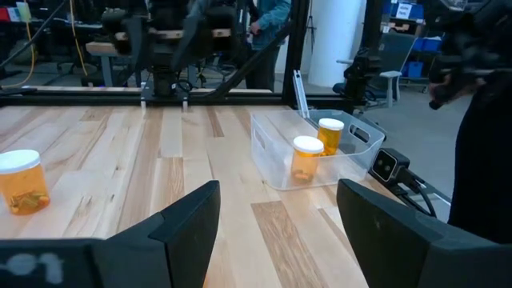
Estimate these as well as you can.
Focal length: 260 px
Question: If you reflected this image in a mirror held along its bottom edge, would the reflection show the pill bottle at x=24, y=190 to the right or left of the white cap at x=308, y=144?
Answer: Left

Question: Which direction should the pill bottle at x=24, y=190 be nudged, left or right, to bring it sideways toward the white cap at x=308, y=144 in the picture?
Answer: Right

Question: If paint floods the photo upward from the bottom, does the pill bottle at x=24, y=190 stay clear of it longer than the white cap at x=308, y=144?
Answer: No

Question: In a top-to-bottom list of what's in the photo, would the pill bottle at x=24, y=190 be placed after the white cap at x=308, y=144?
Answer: Yes

